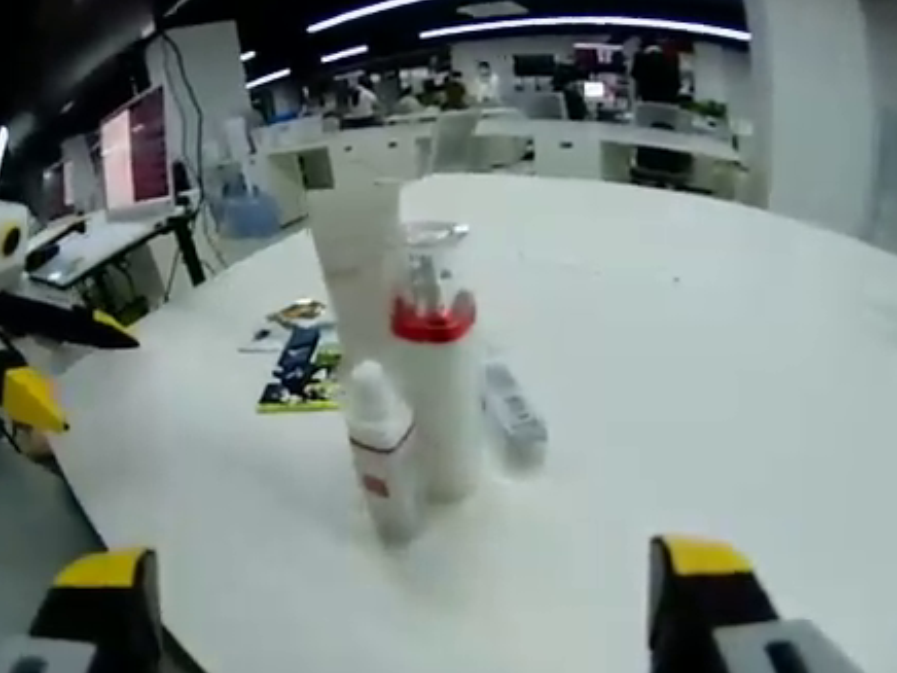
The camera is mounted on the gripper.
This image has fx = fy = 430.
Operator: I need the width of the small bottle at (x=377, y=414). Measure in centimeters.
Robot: about 2.9 cm
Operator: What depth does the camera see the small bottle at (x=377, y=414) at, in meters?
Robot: about 0.195 m
